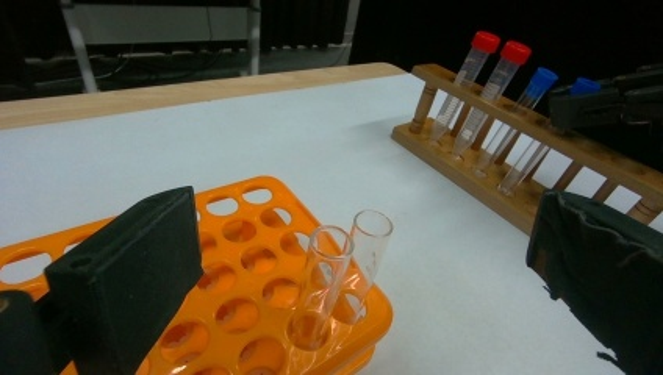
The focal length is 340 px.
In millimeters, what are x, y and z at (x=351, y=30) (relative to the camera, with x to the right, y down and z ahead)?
(149, -1208, 2588)

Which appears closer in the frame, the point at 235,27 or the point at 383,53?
the point at 383,53

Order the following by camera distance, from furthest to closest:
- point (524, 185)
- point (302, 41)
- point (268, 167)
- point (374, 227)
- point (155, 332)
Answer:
point (302, 41)
point (524, 185)
point (268, 167)
point (374, 227)
point (155, 332)

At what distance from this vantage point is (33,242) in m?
0.16

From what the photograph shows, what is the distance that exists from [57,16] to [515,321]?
7.086 ft

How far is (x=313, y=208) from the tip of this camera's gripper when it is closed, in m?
0.17

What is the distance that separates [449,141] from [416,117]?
4.7 centimetres

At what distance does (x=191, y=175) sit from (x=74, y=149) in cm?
10.3

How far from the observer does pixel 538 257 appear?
3.14 inches

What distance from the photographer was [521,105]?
0.941 ft

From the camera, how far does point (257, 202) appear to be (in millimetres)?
274

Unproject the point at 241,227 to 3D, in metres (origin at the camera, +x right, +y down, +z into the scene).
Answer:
(-0.051, 0.022, 0.193)

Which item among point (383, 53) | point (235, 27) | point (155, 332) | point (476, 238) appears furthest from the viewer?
point (235, 27)

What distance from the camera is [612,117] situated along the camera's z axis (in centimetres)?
24.0

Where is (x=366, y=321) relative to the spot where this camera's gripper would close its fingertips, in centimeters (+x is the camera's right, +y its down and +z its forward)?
(0.7, 5.3, 4.2)

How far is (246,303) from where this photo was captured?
0.16 metres

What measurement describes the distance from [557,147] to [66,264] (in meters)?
0.30

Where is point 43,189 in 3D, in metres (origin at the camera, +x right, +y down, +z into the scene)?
(-0.210, 0.001, 0.245)

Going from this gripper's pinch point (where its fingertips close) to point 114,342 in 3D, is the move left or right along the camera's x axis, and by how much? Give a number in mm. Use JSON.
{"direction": "left", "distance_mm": 48}

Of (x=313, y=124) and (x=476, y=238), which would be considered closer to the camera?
(x=476, y=238)

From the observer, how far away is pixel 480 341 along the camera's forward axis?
21.1 cm

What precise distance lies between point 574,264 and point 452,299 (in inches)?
6.95

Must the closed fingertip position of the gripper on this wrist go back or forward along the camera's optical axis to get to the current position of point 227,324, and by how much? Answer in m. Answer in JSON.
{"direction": "forward", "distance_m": 0.035}

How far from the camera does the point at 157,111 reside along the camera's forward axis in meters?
0.35

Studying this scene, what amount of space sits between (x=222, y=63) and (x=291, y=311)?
208.7 centimetres

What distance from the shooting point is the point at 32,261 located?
20.0 centimetres

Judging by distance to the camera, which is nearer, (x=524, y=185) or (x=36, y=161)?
(x=36, y=161)
